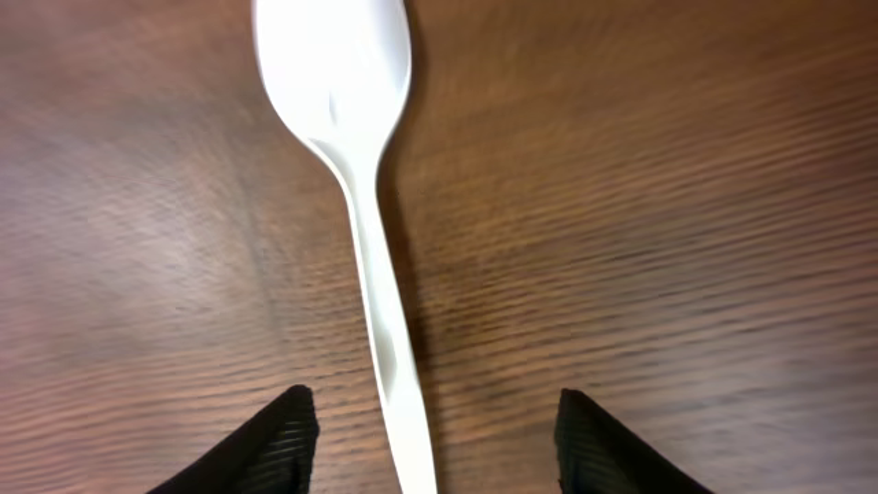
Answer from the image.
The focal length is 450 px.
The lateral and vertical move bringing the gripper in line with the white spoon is 2cm to the left and 7cm up.
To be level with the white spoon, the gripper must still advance 4cm.
